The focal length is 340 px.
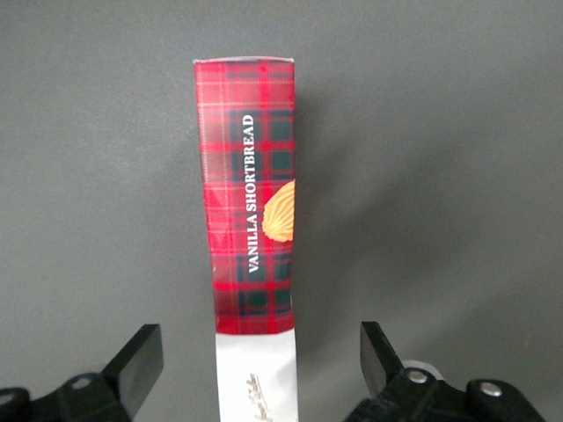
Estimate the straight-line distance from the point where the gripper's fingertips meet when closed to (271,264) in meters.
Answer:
0.03

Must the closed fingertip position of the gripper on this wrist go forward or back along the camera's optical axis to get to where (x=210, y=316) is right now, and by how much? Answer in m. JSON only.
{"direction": "forward", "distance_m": 0.105}

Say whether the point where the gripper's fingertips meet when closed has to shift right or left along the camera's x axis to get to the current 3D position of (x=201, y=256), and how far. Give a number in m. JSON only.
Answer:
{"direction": "left", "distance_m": 0.050}

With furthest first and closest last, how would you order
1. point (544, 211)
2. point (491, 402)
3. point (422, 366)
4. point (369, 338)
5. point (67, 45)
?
point (422, 366), point (544, 211), point (67, 45), point (369, 338), point (491, 402)

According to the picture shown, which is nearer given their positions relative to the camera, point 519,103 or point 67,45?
point 67,45

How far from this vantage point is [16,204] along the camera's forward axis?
9.45 inches

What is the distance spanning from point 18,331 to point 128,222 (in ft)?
0.41

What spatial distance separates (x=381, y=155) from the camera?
24.7 centimetres

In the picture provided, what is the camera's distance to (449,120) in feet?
0.80

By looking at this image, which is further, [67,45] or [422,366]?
[422,366]

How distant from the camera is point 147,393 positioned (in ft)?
0.44

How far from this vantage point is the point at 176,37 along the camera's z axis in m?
0.22

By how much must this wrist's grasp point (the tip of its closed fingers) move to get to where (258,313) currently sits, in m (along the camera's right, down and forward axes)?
(0.000, -0.007, -0.005)

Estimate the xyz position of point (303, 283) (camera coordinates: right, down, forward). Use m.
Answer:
(0.016, 0.053, 0.267)

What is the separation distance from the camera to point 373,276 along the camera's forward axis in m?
0.27

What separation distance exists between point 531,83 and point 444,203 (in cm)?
10.2

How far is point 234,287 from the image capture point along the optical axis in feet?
0.51

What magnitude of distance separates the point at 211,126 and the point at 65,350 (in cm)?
24.0

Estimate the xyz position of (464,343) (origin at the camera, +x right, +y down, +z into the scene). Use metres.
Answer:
(0.154, 0.109, 0.288)

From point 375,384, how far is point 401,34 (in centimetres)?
21.8

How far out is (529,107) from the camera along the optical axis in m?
0.25

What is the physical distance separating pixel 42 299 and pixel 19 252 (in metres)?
0.04

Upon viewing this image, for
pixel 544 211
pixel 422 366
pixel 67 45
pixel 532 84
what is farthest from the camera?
pixel 422 366

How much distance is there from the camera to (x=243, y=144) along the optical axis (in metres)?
0.14

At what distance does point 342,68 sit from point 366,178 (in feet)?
0.26

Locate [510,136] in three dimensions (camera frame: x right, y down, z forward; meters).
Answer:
(0.167, -0.058, 0.250)
